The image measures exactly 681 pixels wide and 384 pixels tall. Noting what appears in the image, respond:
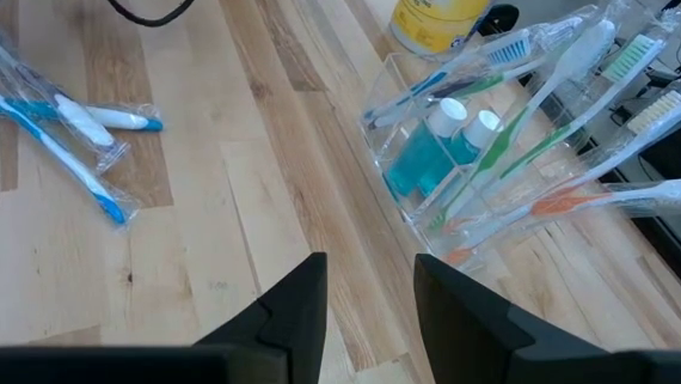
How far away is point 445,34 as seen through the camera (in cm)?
47.8

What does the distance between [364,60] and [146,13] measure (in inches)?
9.30

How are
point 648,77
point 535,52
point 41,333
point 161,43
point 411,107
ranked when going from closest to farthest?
point 41,333 → point 535,52 → point 411,107 → point 161,43 → point 648,77

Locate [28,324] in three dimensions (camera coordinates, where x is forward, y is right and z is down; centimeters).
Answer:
(20.5, -17.0, 7.2)

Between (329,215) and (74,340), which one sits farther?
(329,215)

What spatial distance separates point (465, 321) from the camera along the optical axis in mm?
73

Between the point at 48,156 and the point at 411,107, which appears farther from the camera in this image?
the point at 411,107

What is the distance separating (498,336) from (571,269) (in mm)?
376

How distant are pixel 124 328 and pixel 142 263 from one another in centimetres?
4.1

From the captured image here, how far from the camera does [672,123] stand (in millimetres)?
231

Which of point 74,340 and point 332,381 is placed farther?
point 332,381

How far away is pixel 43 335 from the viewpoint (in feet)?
0.67

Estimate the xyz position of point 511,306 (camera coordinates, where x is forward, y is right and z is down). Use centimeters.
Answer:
(7.3, 3.3, 2.2)

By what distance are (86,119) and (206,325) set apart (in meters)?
0.17

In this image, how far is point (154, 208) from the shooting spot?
10.54 inches

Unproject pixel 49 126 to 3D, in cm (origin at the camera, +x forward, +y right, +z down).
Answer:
(27.5, -20.9, -4.7)

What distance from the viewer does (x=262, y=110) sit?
358mm

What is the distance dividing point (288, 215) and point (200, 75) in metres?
0.16

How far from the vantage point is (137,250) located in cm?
24.7

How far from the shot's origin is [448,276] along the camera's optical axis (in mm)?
88

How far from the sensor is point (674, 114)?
0.750ft

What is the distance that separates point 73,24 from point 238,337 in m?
0.40

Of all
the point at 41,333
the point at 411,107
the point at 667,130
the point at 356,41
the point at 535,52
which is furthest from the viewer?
the point at 356,41
